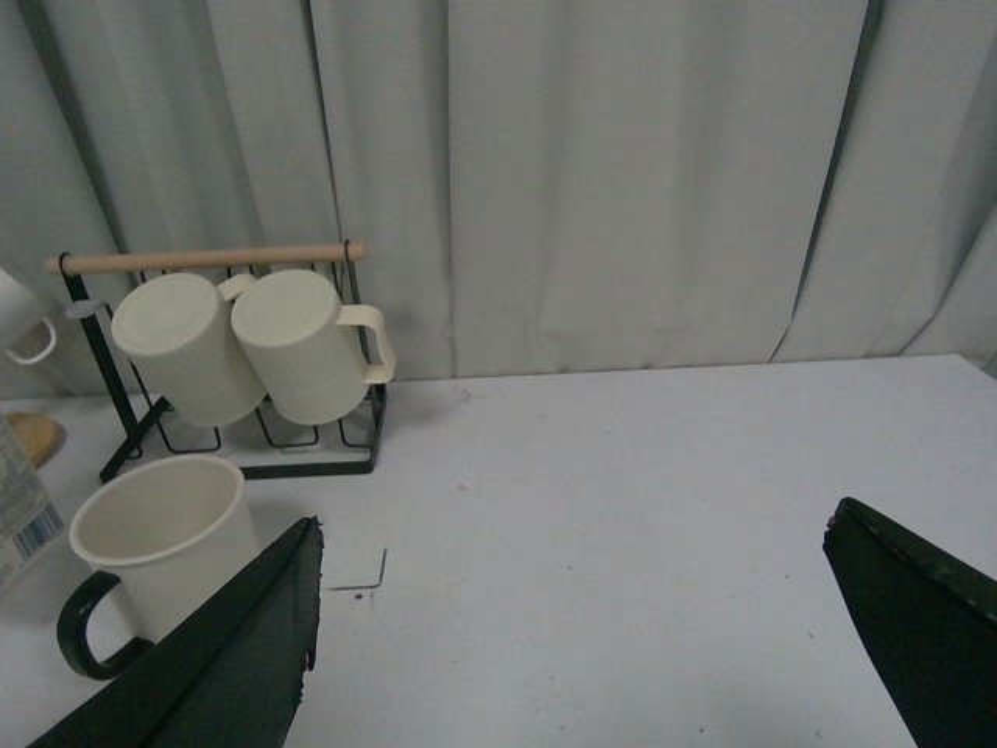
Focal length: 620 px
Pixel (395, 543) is 0.0 centimetres above the work surface.
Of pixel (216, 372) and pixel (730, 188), pixel (216, 372) is lower.
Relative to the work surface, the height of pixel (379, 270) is 13.1 centimetres.
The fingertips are 26.0 centimetres off the work surface.
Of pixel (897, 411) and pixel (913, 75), pixel (913, 75) is higher.
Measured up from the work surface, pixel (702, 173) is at 20.7 centimetres.
